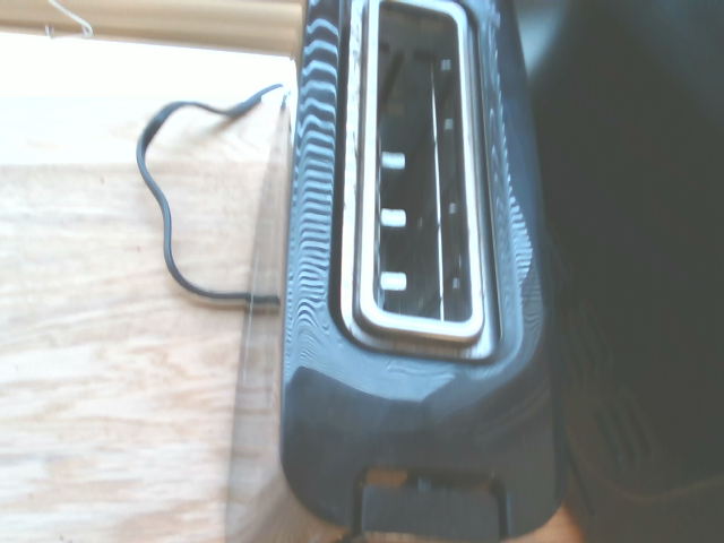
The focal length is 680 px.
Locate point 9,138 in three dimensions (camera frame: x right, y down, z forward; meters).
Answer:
(-0.179, -0.064, 0.350)

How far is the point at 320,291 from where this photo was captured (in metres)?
0.19

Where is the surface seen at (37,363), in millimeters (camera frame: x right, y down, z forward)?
(-143, 43, 303)

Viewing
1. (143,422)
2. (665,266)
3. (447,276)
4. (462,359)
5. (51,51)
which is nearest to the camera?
(462,359)

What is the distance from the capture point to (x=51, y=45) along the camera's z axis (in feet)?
1.25

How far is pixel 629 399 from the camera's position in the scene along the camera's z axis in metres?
0.28

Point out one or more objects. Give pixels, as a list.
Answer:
- dark cord [166, 221]

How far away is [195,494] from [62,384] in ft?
0.25

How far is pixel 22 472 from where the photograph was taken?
0.28 metres

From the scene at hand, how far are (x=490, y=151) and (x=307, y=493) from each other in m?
0.13

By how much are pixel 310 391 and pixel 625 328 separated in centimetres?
15.8

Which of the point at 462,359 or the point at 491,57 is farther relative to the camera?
the point at 491,57

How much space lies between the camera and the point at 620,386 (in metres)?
0.28

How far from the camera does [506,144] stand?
23.3 centimetres

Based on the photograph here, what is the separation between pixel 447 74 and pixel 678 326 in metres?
0.13

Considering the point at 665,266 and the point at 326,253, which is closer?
the point at 326,253

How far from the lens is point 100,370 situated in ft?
1.01

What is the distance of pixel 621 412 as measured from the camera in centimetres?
28.4
